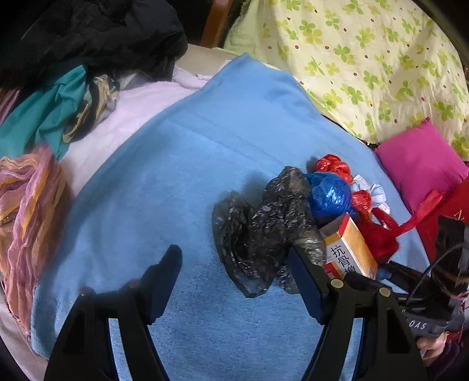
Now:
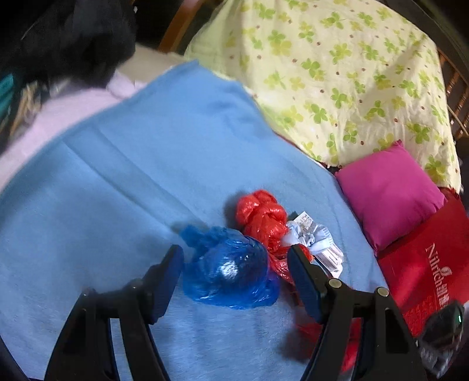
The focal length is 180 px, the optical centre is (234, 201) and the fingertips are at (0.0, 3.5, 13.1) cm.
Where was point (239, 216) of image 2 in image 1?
[321, 171]
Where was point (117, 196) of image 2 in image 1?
[239, 157]
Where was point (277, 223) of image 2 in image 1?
[345, 175]
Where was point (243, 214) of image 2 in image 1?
[322, 170]
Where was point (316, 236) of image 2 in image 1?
[372, 193]
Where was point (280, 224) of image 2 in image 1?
[347, 176]
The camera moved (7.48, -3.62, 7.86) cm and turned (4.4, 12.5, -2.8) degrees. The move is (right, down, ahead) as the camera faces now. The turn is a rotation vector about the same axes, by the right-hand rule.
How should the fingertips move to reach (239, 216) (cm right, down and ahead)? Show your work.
Match in image 1: (321, 171)
Lens distortion: too large to triangulate
Depth by eye: about 19.9 cm
Right of the camera = (x - centre x) * depth / focal length = (239 - 234) * 19.9 / 180 = 0.6 cm
Down from the camera = (y - centre y) * depth / focal length = (216 - 201) * 19.9 / 180 = 1.7 cm
Offset = (right, down, depth) - fingertips = (0.6, 1.7, 19.9) - (0.0, 3.5, 13.1) = (0.6, -1.8, 6.8) cm
Would closing now pinch that exact spot? no
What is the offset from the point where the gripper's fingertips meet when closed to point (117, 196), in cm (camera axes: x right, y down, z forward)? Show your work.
Match in image 1: (239, 157)
Lens distortion: too large to triangulate
Depth by eye: about 15.6 cm
Right of the camera: about -11.9 cm
Down from the camera: about -0.6 cm
Offset = (right, down, depth) - fingertips = (-11.9, -0.6, 15.6) - (0.0, 3.5, 13.1) = (-11.9, -4.1, 2.5) cm
Would closing now pinch that exact spot? no
